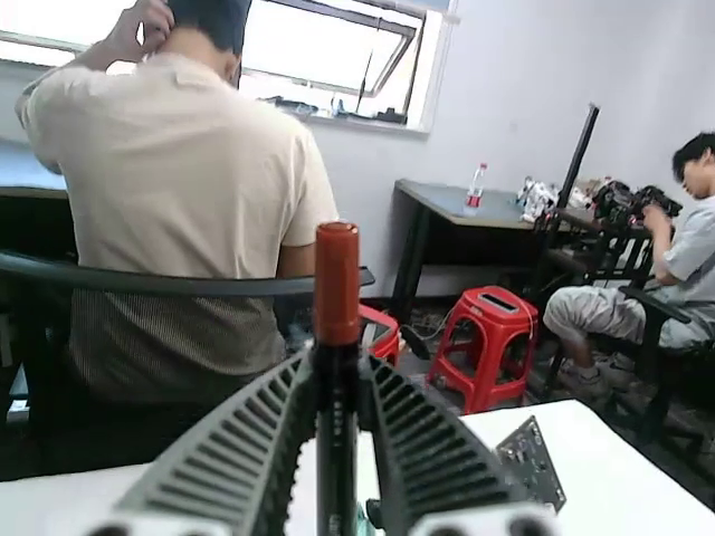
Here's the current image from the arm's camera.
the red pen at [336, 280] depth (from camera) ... 0.1m
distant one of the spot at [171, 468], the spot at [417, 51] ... The spot at [417, 51]
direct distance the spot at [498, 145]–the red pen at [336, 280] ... 2.6m
